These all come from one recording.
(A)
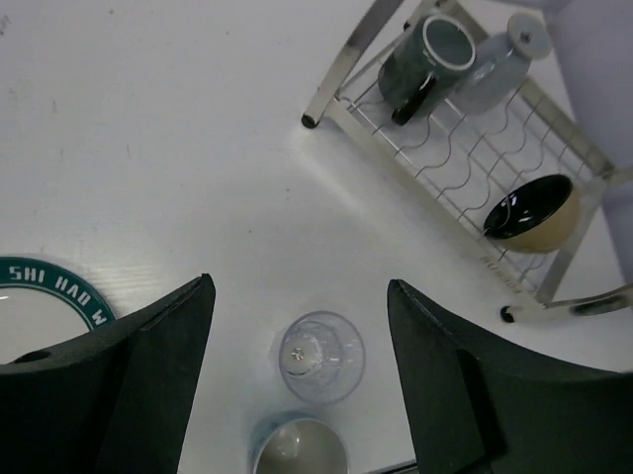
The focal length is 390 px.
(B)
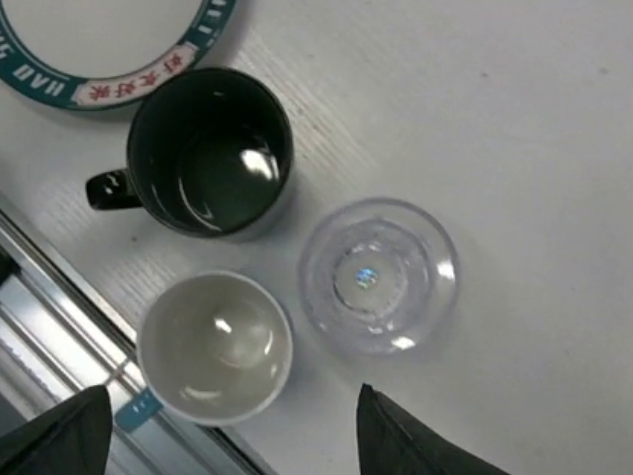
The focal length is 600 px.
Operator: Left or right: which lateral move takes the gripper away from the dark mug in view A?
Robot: Left
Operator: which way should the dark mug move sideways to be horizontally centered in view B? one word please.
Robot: Right
